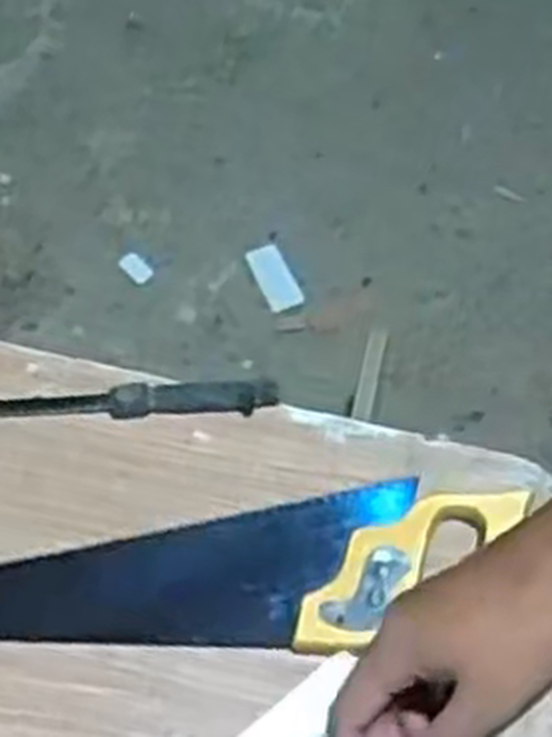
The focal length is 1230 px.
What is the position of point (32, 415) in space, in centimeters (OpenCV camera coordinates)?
(-16.1, 3.0, 83.1)

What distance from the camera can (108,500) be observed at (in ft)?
2.625

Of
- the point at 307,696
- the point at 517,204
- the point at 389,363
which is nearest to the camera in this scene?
the point at 307,696

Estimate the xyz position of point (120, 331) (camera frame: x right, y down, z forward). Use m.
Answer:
(-0.216, -0.053, 1.735)

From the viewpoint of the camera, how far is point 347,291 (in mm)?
1736

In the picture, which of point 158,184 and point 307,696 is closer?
point 307,696

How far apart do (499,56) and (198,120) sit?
0.514 meters

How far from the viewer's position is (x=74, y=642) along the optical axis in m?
0.762

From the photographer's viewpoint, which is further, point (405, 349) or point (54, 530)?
point (405, 349)

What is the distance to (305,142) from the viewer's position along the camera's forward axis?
187.9 cm

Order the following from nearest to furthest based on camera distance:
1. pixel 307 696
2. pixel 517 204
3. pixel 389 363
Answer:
pixel 307 696, pixel 389 363, pixel 517 204

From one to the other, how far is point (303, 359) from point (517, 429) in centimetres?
30.3

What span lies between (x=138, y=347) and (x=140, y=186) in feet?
0.824

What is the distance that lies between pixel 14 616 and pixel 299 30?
1.425 meters

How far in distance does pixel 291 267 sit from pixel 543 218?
0.388m

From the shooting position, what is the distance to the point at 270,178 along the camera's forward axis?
184.6cm

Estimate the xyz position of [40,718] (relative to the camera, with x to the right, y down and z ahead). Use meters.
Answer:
(-0.135, 0.200, 0.741)

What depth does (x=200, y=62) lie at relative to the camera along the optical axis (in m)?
1.941

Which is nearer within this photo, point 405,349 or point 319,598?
point 319,598

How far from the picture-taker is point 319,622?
2.432 feet

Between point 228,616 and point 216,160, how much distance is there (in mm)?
1183

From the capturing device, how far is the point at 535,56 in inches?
77.91

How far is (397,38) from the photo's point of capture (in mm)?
1987
